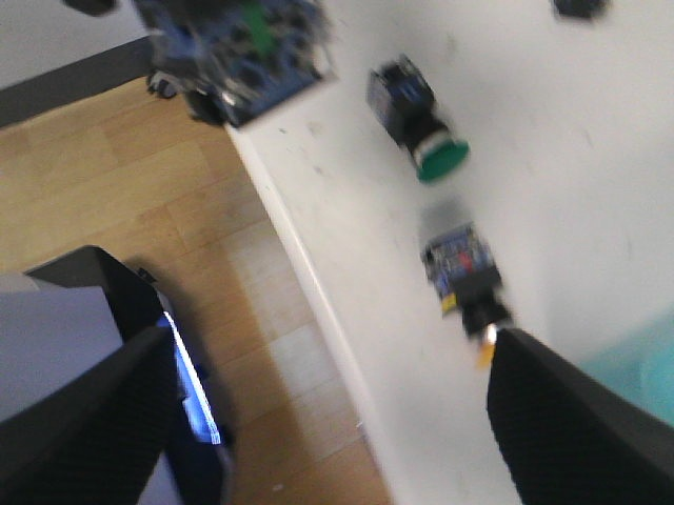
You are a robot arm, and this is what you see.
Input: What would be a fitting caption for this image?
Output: Small dark devices with colored ends rest on a white tabletop above a wooden floor.
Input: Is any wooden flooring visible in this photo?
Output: Yes, a light brown wooden floor can be seen.
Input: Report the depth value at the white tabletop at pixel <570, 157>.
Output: 37.9 cm.
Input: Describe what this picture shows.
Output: A tilted, slightly blurry view shows a white table holding small dark objects, one with a green end and another with an orange end, beside a wooden floor, with dark gripper fingers at the bottom.
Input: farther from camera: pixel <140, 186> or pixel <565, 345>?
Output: Pixel <140, 186>.
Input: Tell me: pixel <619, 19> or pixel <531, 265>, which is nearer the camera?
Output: Pixel <531, 265>.
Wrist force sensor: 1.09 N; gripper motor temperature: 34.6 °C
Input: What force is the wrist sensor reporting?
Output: 1.09 N
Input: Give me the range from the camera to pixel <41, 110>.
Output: 115.8 cm.
